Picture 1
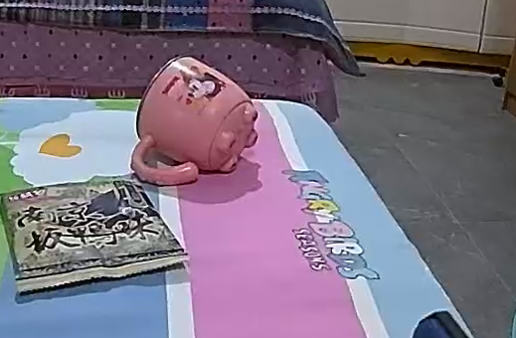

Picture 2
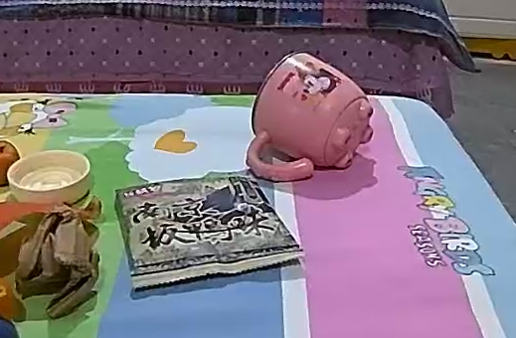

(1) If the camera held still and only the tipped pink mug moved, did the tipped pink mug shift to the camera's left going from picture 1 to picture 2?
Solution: No.
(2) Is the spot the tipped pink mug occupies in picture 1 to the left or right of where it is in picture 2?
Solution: Left.
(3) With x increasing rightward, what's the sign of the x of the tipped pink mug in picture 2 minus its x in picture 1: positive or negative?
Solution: Positive.
